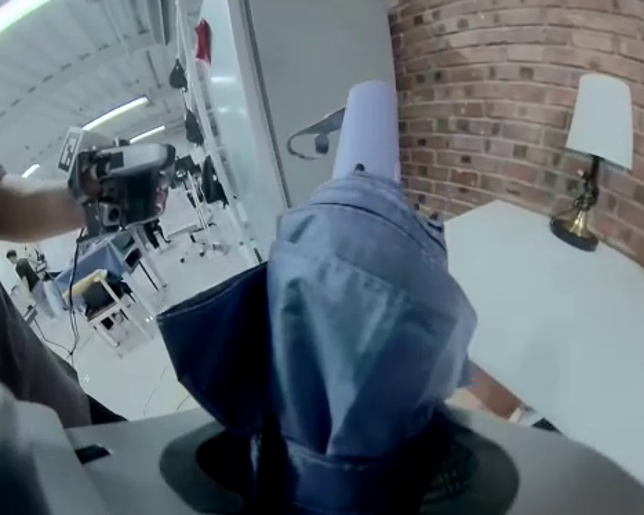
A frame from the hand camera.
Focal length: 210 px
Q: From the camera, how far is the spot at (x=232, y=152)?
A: 0.798 m
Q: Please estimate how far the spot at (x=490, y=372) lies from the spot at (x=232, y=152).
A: 0.998 m
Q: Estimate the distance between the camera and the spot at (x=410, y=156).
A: 0.811 m
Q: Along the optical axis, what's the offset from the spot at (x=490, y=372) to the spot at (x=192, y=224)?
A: 2.546 m
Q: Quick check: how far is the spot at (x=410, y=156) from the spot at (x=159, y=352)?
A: 1.991 m
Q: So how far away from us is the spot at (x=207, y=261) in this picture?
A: 2.292 m
